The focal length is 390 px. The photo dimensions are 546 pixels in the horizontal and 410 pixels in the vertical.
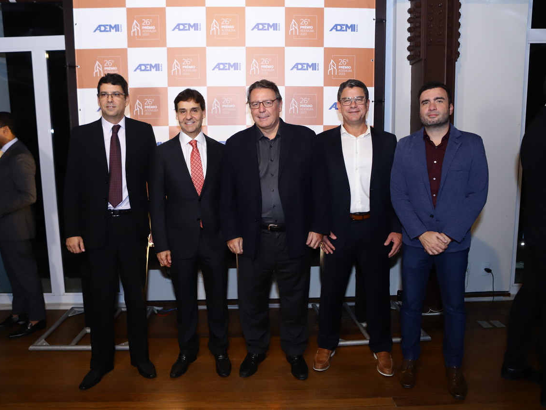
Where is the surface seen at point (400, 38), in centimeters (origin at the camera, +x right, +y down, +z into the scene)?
(112, -147, 346)

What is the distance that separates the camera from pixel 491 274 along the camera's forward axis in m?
3.76

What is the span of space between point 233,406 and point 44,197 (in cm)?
268

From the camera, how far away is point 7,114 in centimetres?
325

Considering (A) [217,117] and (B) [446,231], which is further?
(A) [217,117]

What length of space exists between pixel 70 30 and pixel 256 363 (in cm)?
291

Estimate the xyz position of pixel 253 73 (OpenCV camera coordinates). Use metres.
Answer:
(-0.16, -1.07, 3.19)

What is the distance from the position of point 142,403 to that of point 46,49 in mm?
3118

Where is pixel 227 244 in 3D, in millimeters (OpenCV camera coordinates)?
(-293, 252, 2505)

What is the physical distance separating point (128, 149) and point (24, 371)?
1666mm

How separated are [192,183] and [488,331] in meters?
2.58

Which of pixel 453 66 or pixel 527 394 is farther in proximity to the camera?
pixel 453 66

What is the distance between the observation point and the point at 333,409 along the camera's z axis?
2.21 metres

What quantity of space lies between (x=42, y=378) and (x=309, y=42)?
3105 mm

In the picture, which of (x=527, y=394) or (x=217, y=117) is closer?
(x=527, y=394)

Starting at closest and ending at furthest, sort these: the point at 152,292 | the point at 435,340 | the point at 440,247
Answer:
the point at 440,247 < the point at 435,340 < the point at 152,292

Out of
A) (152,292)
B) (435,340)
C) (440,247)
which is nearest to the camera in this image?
(440,247)

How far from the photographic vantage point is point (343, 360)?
2.72 m

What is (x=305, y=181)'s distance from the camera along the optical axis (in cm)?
238

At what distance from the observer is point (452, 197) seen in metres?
2.25

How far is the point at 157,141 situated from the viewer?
127 inches

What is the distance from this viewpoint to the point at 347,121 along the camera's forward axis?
97.5 inches

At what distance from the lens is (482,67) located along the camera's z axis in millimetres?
3507
